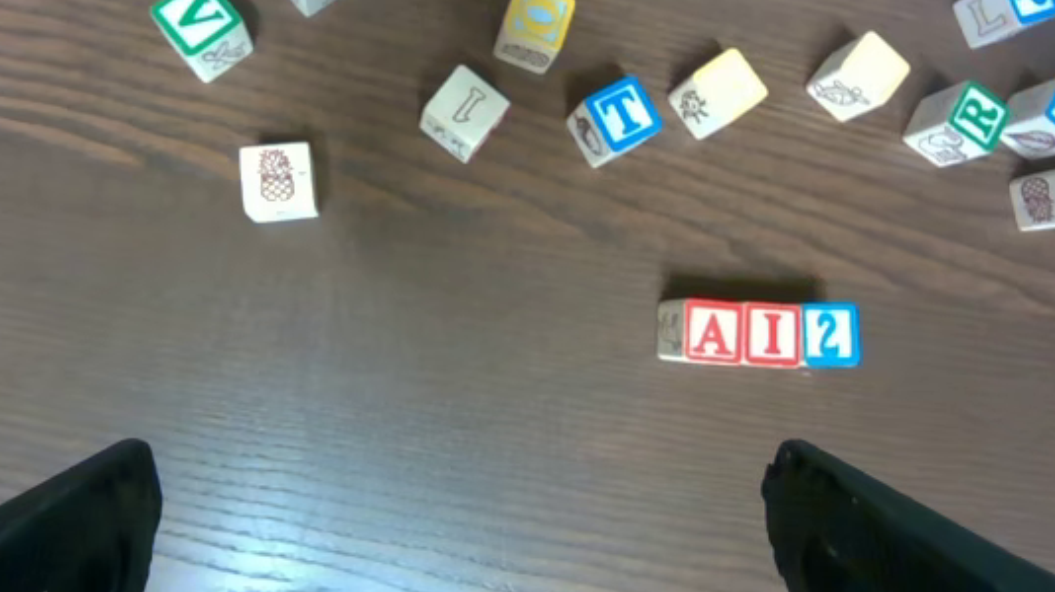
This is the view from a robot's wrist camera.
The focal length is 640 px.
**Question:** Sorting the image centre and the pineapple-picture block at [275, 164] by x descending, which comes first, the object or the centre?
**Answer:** The centre.

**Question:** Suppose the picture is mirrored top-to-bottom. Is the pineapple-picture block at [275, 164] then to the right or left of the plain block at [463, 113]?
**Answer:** Left.

